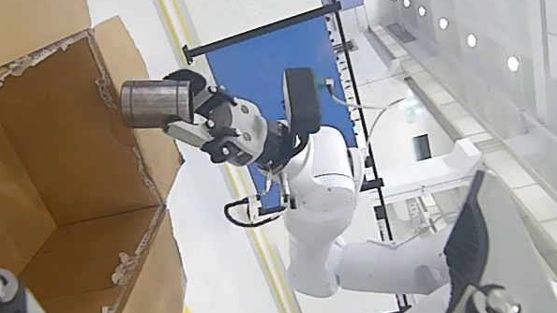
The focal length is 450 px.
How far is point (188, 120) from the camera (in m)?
0.466
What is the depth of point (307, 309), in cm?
398.1
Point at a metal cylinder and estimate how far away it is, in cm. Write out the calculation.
Pixel: (148, 101)
Endpoints: (156, 81), (156, 127)
Size in the image = 127 - 81 = 46 px
Actual size ≈ 4.9 cm
Distance from the camera = focal length * actual size / size in the image = 450 * 4.9 / 46 = 47.9 cm
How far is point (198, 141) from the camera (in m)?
0.477
